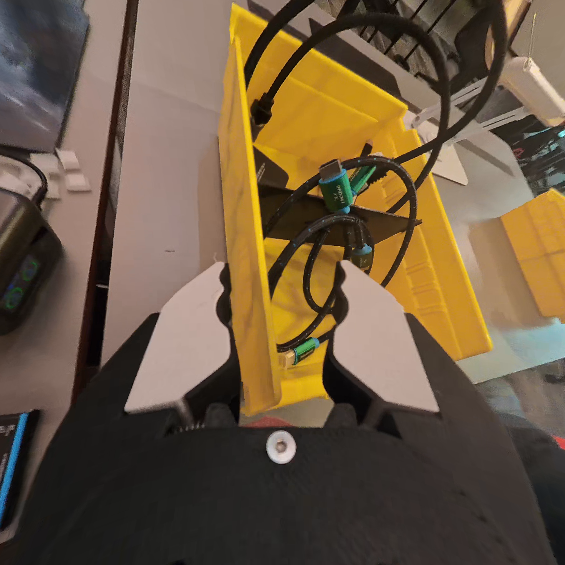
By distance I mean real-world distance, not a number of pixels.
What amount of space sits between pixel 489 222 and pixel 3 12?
83.9cm

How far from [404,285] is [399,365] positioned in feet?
0.732

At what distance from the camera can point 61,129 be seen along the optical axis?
0.672 feet

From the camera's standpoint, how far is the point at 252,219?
13.8 centimetres

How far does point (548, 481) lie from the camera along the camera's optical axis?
0.901 feet

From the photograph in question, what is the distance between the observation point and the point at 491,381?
432 millimetres

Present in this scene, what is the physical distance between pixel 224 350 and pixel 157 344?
0.022 meters

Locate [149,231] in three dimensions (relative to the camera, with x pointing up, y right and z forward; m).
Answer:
(0.043, -0.114, 0.203)

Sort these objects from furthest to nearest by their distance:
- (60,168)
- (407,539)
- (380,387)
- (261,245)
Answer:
(60,168), (261,245), (380,387), (407,539)

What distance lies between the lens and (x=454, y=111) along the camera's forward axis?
721 millimetres

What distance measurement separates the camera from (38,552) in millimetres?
40

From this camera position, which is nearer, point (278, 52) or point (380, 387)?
point (380, 387)

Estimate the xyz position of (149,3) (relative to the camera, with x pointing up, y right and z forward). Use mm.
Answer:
(330, -158, 280)

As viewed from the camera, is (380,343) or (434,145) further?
(434,145)

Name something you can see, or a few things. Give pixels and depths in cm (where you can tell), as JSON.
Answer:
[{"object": "black divider", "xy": [391, 227], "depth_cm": 25.2}, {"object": "thick black cable", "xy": [445, 97]}, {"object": "yellow bin", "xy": [244, 275], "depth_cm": 15.6}]

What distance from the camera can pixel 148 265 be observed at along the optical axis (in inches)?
7.67

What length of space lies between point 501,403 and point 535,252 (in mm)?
389

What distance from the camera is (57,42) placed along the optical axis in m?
0.221
